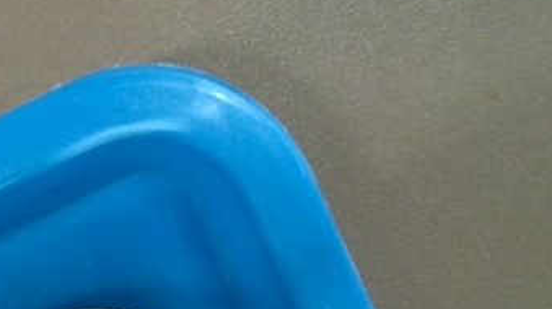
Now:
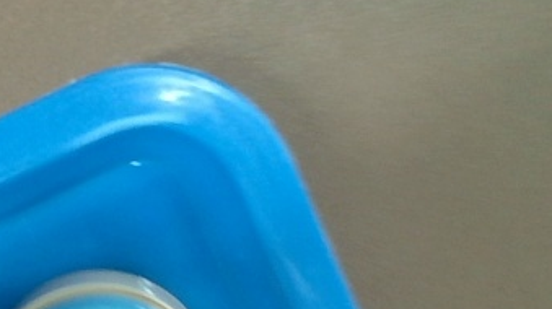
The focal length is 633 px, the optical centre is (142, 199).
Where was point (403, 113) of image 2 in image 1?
[450, 119]
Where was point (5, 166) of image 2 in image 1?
out of view
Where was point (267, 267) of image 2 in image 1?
[288, 298]
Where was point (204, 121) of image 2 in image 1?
[210, 130]
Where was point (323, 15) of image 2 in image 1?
[356, 9]
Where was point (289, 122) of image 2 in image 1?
[317, 131]
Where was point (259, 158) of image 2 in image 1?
[277, 173]
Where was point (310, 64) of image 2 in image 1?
[341, 64]
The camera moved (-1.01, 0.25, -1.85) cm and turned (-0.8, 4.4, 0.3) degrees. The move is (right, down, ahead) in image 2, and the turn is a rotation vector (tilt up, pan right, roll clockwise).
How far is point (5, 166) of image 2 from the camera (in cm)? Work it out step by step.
Same point in image 1: out of view, so can't triangulate
Estimated depth ≈ 14.2 cm
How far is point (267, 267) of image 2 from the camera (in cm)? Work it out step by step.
Same point in image 1: (288, 298)
Lens distortion: small
With the camera's turn undone = (288, 298) rotated by (0.8, -4.4, -0.3) degrees = (238, 287)
Shift in x = 238 − 267 = -29 px
Pixels from centre = 238 − 142 = 96 px
Depth = (focal length × move right − pixels from centre × move ahead) ÷ shift = (633 × (-1.01) − 96 × (-1.85)) ÷ (-29) = (-639.33 − (-177.6)) ÷ (-29) = -461.73 ÷ (-29) = 15.9 cm
